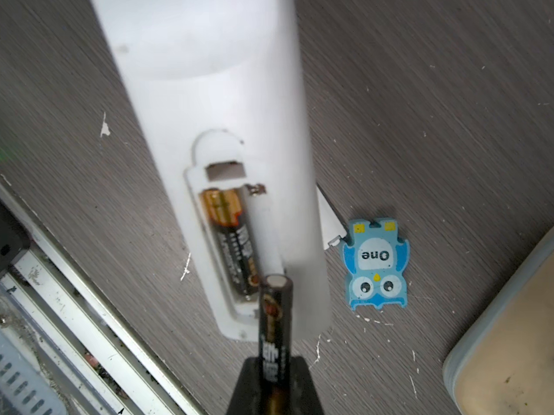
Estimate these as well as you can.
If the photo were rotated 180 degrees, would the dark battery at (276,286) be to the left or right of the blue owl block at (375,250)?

right

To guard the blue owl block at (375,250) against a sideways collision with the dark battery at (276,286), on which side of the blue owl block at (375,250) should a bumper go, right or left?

left

